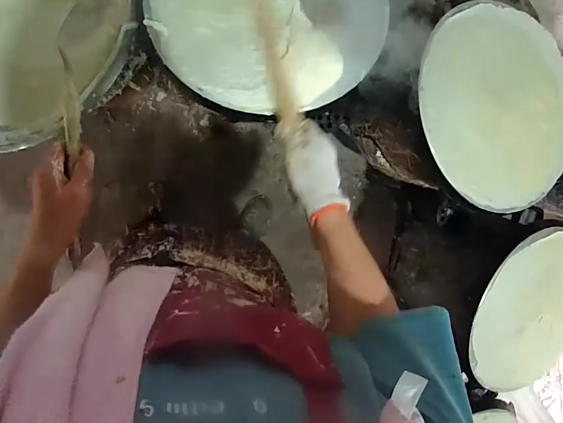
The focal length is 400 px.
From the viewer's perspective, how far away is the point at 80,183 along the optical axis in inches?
14.51

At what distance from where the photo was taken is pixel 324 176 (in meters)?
0.506

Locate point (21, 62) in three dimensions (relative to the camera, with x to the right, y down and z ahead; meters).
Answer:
(-0.536, -0.314, 0.656)

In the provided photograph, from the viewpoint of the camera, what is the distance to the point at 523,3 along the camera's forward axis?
102.0cm

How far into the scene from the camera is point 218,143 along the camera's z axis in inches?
51.11

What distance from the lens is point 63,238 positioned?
14.18 inches

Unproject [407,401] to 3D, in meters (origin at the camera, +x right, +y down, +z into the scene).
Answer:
(0.088, 0.128, 0.238)

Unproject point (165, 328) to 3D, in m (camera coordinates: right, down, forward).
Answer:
(-0.086, 0.088, 0.282)

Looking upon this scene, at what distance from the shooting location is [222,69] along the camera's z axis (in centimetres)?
55.2

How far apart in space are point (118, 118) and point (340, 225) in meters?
1.012

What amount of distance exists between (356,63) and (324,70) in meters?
0.061

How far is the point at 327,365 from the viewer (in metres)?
0.313

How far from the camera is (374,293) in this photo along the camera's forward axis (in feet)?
1.518

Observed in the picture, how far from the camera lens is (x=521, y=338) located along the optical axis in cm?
72.6
